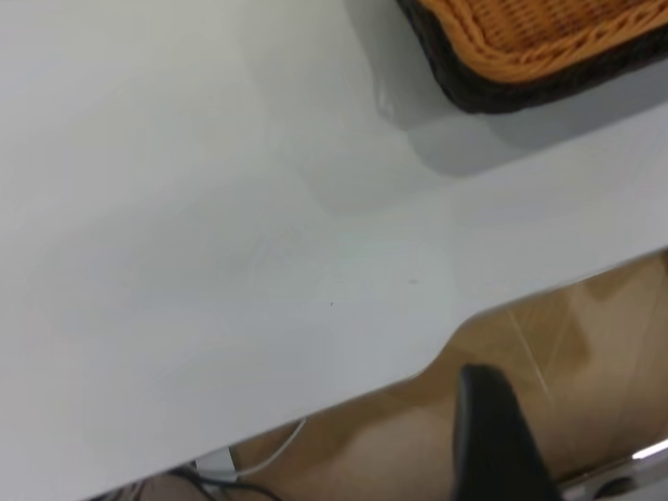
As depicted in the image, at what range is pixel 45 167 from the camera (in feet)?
1.609

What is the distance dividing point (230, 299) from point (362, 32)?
234 millimetres

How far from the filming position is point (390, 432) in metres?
1.258

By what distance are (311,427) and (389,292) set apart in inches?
33.66

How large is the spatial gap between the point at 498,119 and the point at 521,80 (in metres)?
0.118

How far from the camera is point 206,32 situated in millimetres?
523

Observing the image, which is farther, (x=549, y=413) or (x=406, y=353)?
(x=549, y=413)

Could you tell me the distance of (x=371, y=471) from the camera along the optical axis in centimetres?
124.0

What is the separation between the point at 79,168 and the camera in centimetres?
49.0

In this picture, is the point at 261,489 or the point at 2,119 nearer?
the point at 2,119

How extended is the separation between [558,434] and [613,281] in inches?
12.85

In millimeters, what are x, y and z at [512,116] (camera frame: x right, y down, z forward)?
(136, -102, 504)

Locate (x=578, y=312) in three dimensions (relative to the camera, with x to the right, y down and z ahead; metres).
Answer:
(0.486, 0.124, 1.312)

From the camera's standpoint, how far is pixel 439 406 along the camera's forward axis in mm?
1274

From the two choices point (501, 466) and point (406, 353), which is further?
point (406, 353)

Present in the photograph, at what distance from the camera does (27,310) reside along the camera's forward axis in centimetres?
46.1

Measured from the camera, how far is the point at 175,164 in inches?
19.37
